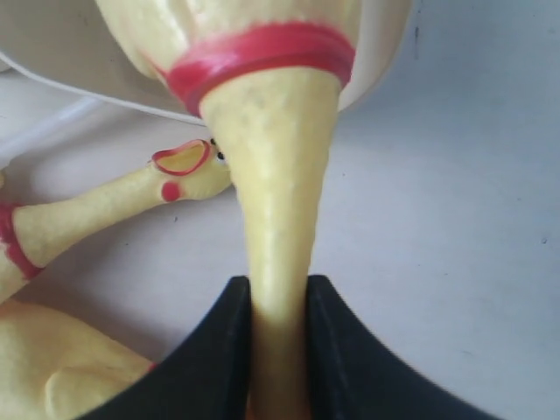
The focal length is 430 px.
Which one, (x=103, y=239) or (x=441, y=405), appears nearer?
(x=441, y=405)

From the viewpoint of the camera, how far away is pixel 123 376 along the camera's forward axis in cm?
25.9

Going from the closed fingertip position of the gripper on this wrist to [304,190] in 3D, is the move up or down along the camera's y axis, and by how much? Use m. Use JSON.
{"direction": "up", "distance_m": 0.032}

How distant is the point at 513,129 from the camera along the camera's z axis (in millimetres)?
331

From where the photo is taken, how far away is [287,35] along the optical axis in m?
0.093

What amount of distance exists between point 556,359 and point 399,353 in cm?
12.6

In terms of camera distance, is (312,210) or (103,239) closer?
(312,210)

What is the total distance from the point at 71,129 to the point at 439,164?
270 mm

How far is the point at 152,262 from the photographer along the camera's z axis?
31.3cm

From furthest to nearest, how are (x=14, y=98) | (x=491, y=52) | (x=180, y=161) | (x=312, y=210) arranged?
(x=491, y=52)
(x=14, y=98)
(x=180, y=161)
(x=312, y=210)

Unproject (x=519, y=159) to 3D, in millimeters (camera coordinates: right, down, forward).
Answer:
(184, -24, 332)

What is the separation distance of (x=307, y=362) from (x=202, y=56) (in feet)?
0.252

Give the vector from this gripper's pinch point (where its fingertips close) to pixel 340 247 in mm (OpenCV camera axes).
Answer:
(47, 10, 203)

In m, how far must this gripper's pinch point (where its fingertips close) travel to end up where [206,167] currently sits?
0.159

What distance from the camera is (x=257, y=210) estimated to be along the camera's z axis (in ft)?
0.330

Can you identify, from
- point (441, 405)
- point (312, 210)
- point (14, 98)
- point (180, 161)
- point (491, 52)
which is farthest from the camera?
point (491, 52)

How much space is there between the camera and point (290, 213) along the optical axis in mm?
99

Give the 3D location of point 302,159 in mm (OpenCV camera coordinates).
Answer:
(5, -7, 99)

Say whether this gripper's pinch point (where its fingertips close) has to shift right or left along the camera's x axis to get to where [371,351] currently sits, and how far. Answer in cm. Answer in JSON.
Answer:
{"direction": "right", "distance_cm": 1.7}

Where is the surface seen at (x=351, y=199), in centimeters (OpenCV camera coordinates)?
(5.4, 0.6, 32.3)

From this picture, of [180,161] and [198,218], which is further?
[198,218]

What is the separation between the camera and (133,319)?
31.3 centimetres

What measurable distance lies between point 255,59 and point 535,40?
12.74 inches

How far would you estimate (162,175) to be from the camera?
0.264m

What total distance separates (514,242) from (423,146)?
103 mm

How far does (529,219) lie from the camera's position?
33.4 cm

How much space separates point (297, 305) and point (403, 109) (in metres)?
0.254
